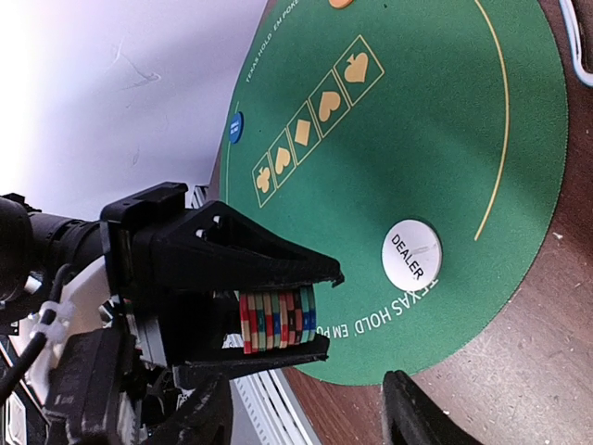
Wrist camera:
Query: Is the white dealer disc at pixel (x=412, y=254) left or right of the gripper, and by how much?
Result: 72 millimeters to the right or so.
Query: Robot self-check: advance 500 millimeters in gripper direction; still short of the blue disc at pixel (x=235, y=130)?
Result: Nope
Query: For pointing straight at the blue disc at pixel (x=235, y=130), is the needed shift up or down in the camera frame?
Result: It's up.
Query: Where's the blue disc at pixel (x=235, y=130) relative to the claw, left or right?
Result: Should be left.
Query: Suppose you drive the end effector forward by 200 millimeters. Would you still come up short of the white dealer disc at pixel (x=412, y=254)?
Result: Nope
